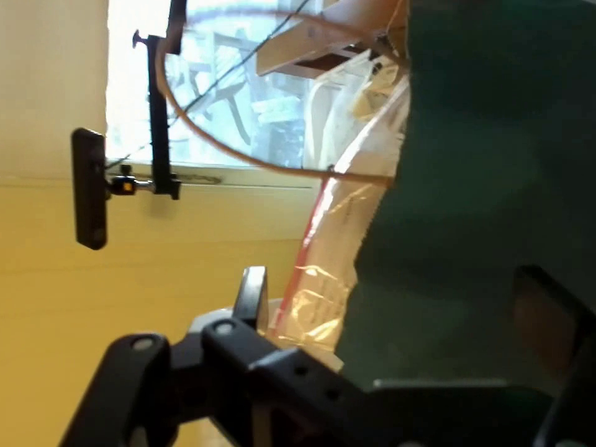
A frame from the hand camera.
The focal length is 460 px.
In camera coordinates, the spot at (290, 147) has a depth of 123.0 cm.
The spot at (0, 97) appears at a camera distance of 79.7 cm.
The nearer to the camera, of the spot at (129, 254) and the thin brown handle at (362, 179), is the thin brown handle at (362, 179).
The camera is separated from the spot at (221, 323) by 11.7 cm.
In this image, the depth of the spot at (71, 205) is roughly 89.4 cm.
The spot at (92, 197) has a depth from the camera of 65.0 cm.
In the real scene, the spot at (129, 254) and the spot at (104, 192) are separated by 36.6 cm, point to point.
